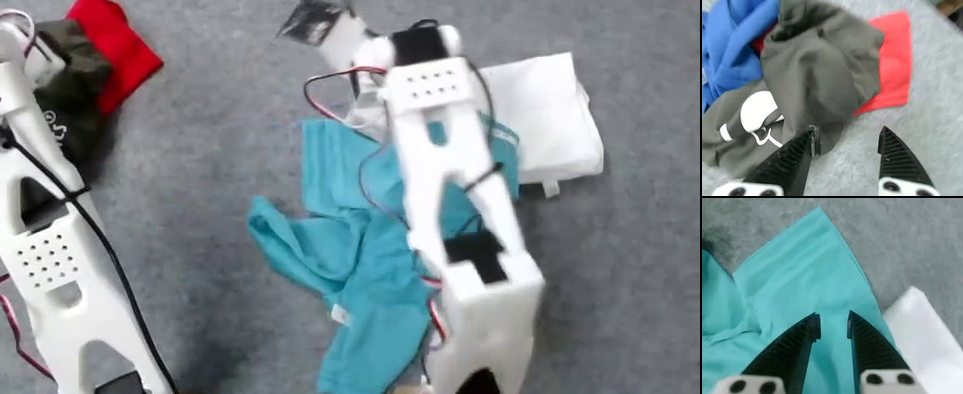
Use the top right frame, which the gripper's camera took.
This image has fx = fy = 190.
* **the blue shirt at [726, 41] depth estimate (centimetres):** 15.5
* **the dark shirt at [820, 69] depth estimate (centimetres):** 14.7
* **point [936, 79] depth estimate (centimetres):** 26.1
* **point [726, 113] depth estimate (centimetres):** 14.0
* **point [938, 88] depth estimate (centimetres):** 26.1
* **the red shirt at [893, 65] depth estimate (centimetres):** 22.4
